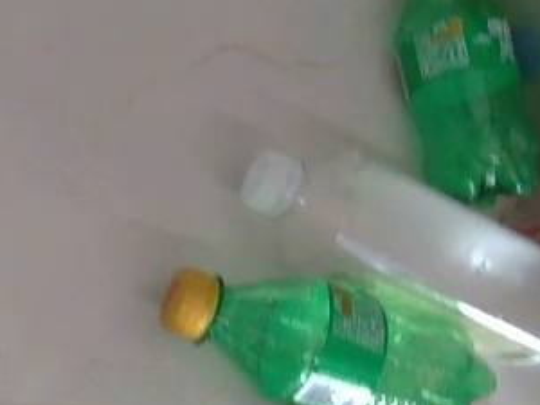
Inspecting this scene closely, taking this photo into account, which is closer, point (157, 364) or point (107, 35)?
point (157, 364)

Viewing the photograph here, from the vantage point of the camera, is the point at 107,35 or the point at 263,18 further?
the point at 263,18

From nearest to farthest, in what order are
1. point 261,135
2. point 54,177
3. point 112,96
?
point 54,177 → point 112,96 → point 261,135

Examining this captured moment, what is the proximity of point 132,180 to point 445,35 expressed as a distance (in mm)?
185

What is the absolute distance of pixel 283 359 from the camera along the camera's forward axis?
0.304 meters

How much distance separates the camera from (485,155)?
384 millimetres

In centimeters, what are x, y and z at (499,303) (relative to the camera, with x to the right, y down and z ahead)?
(11.4, 5.1, 36.4)

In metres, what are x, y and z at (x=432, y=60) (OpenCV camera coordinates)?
(0.087, -0.076, 0.394)

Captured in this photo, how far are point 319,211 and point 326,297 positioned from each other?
0.043m

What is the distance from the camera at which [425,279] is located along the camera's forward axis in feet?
1.138

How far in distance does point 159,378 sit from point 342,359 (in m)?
0.087

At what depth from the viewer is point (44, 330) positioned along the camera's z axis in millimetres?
306

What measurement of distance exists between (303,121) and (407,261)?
10.0 cm

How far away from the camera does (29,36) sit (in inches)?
13.16

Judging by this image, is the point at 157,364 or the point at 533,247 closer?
the point at 157,364

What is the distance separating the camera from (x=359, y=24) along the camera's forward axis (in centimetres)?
42.8

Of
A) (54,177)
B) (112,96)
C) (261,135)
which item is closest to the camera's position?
(54,177)

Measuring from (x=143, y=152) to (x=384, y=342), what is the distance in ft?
0.479

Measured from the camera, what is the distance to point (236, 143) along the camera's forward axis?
0.373 metres

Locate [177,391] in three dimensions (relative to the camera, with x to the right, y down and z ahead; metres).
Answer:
(-0.044, 0.089, 0.328)

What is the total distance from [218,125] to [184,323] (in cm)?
11.7

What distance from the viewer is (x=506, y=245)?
37.6 cm

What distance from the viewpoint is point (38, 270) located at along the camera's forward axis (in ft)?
1.022
